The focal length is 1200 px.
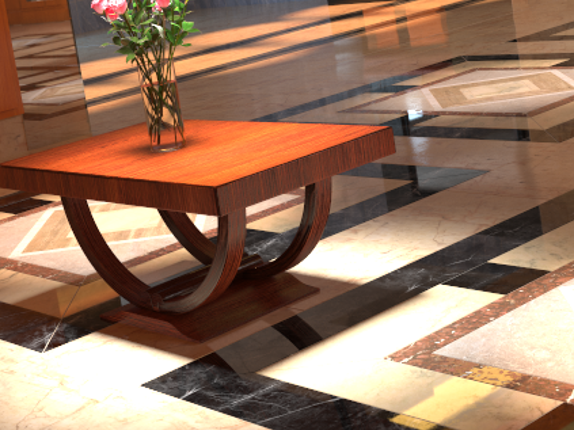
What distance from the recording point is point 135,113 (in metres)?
8.37

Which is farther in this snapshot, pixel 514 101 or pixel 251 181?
pixel 514 101

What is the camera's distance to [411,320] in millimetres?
3628

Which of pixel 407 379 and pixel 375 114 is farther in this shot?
pixel 375 114

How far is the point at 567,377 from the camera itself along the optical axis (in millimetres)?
3108

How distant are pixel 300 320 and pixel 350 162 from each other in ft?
1.71

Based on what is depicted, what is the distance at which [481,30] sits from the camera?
9.97 metres

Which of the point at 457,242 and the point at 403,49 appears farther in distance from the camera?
the point at 403,49

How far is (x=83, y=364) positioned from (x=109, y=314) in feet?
1.36

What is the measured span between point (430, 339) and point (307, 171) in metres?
0.57

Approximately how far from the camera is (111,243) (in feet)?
16.3

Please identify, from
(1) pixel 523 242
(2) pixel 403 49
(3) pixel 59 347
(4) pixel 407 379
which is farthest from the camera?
(2) pixel 403 49

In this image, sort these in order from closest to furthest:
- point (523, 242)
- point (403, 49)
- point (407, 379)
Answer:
point (407, 379) → point (523, 242) → point (403, 49)

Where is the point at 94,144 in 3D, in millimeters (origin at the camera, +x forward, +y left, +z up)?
(4167, 670, 242)

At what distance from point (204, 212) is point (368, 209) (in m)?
1.71

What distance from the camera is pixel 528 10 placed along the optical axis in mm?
10863

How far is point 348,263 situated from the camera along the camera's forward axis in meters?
4.25

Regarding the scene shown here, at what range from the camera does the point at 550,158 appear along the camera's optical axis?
17.5 feet

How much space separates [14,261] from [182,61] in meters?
6.37

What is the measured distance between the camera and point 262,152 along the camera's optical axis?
3595mm

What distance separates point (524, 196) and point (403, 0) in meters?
9.15

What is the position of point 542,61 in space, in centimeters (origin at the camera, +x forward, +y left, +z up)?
(792, -163, 99)

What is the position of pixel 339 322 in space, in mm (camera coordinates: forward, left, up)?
(3695, -152, -314)
